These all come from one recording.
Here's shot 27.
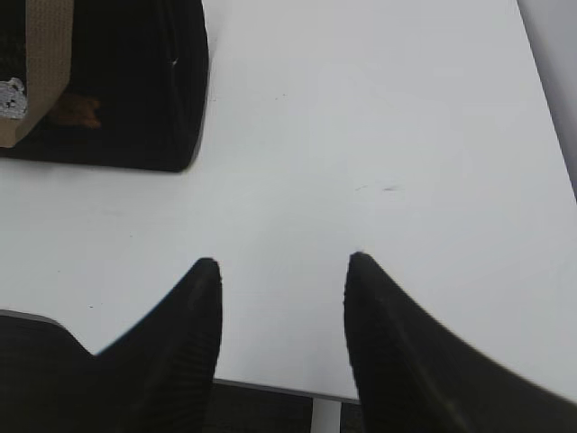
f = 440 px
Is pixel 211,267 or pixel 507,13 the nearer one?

pixel 211,267

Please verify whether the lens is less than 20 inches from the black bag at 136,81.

yes

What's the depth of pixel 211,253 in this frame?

13.4 inches

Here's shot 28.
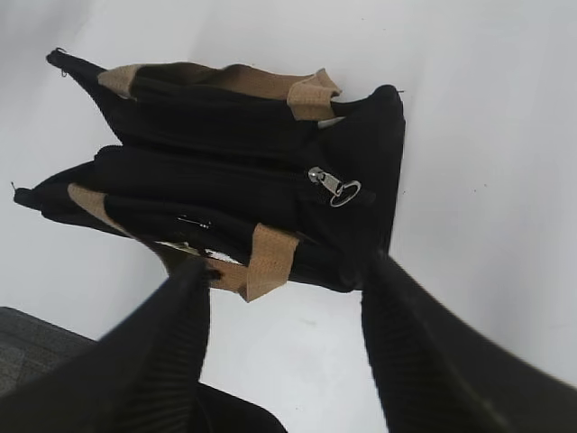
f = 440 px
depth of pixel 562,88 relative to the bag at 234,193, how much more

5.3 inches

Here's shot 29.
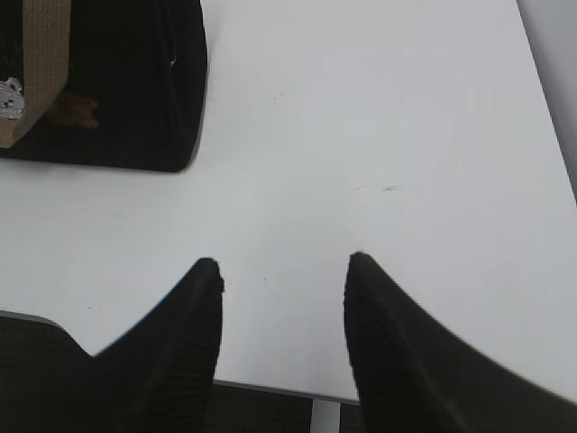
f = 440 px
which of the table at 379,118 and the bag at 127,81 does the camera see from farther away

the table

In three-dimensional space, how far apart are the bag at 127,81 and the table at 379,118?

9.3 inches

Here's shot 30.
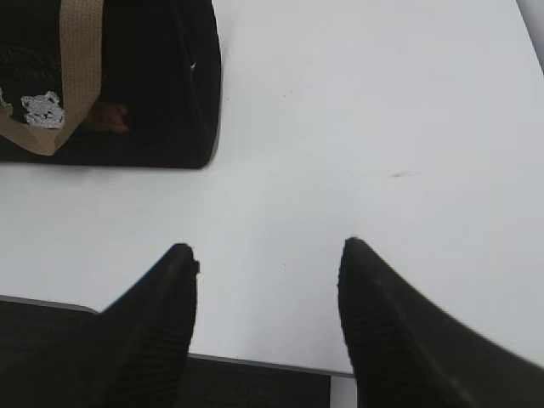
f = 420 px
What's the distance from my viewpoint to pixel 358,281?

4.0 inches

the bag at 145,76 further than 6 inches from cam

yes

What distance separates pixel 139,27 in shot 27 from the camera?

10.9 inches

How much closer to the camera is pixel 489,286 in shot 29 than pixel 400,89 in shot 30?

3.9 inches

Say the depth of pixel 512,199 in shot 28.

15.5 inches

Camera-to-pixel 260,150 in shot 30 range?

15.8 inches

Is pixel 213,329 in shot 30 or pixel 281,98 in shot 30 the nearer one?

pixel 213,329 in shot 30

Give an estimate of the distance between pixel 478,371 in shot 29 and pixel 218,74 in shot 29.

16.5 inches

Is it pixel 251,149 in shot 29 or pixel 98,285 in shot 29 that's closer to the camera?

pixel 98,285 in shot 29

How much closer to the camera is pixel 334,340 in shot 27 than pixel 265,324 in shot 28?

4.6 inches

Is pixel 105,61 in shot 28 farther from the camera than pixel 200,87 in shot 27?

yes

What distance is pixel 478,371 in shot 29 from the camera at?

2.7 inches

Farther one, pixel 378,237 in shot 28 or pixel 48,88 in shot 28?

pixel 48,88 in shot 28

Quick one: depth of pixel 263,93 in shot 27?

17.3 inches

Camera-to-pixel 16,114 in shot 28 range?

20.0 inches

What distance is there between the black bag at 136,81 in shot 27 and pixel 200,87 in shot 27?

3.6 inches

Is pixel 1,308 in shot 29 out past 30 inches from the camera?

no

